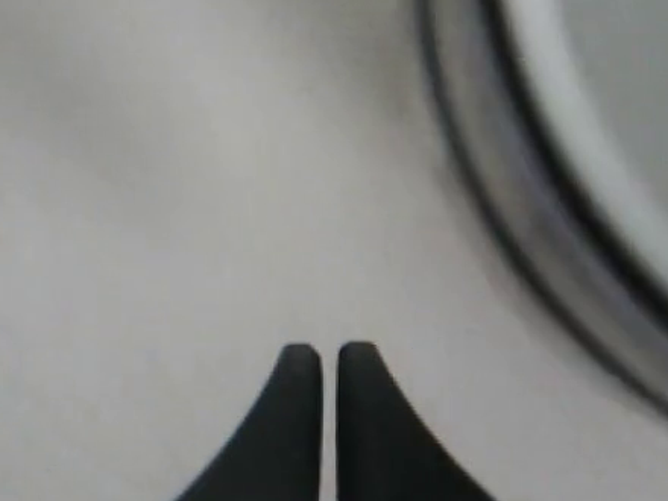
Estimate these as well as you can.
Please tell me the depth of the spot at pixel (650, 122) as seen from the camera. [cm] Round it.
16
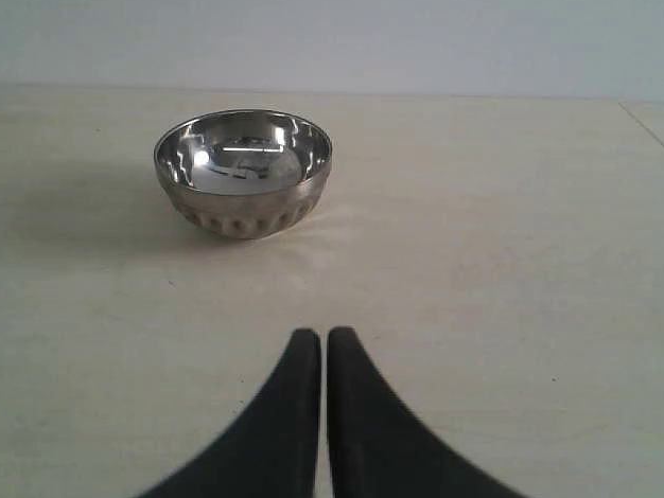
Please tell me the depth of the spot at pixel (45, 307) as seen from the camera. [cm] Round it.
35
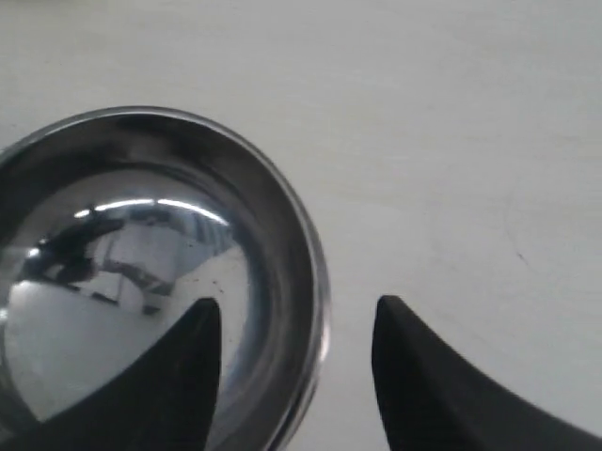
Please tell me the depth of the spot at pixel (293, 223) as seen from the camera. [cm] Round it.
21
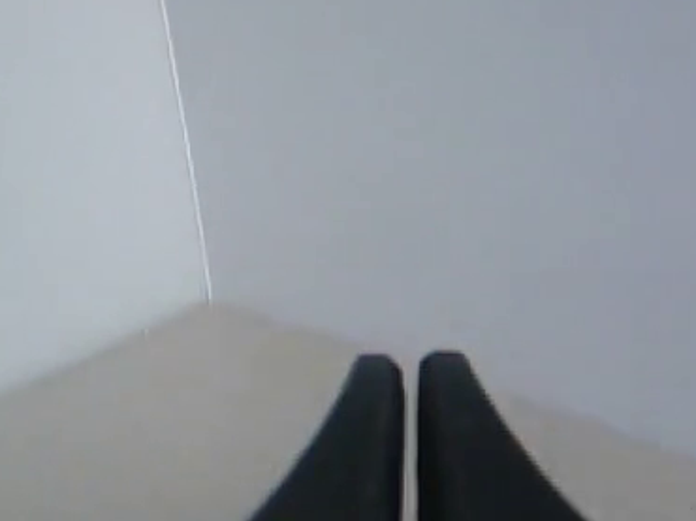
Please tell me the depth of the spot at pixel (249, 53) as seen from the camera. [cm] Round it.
88
